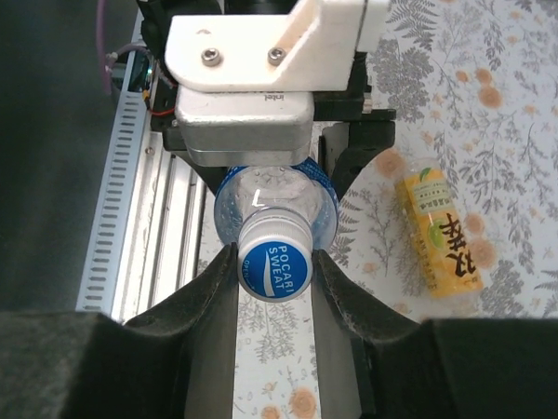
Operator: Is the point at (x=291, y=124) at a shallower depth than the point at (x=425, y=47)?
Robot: Yes
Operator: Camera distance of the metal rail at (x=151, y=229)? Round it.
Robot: It's 18 inches away.
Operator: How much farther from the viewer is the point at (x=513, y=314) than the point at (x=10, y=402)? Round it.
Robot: Close to 18 inches.
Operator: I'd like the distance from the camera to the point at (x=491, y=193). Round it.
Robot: Estimated at 21 inches.
